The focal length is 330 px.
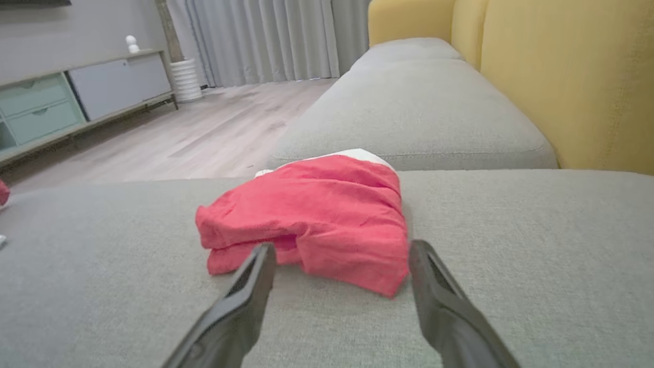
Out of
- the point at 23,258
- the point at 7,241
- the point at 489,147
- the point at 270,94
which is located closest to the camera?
the point at 23,258

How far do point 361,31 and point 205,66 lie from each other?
1782 mm

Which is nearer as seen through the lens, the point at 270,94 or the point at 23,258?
the point at 23,258

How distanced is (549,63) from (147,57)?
2868mm

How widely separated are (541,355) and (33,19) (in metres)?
3.136

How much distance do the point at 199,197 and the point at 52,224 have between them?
184mm

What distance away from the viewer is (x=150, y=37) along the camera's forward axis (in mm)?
3253

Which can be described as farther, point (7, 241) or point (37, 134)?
point (37, 134)

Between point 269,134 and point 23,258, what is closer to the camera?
point 23,258

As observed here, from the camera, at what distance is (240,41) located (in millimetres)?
3755

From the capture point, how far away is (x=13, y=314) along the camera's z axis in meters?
0.262

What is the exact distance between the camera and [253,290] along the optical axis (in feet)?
0.275

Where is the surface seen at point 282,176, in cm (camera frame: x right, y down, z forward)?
(-4.4, -0.6, 32.7)

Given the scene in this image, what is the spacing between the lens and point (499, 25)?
1.142m

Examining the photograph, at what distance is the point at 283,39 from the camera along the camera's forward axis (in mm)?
3648

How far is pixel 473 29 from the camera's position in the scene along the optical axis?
1.510m

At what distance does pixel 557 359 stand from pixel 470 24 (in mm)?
1705

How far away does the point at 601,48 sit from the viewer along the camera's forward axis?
0.492 metres

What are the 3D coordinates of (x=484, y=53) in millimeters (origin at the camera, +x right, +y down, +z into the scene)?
(641, -525, 1384)

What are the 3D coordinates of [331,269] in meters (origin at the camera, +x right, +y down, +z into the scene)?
(0.003, 0.061, 0.229)

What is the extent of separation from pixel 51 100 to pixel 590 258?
2.596 metres

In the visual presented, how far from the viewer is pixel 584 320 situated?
0.192m

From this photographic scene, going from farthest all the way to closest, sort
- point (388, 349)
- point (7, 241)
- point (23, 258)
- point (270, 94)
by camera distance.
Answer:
1. point (270, 94)
2. point (7, 241)
3. point (23, 258)
4. point (388, 349)
